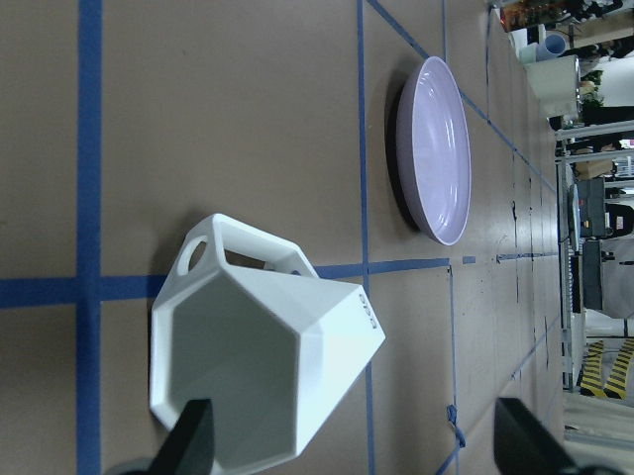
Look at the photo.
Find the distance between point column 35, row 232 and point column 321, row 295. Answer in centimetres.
11.7

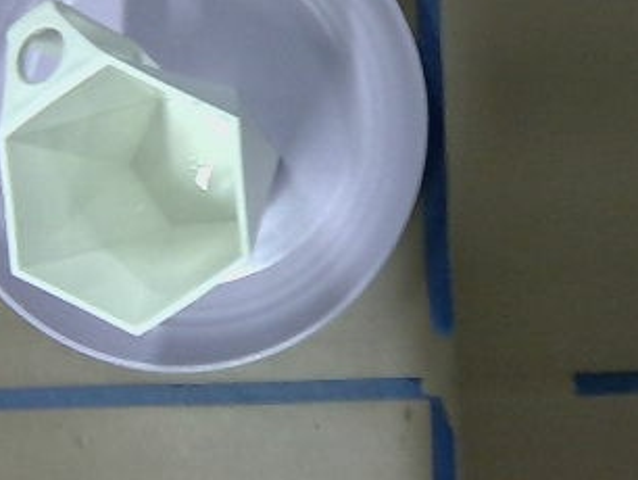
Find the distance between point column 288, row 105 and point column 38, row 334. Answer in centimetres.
15.2

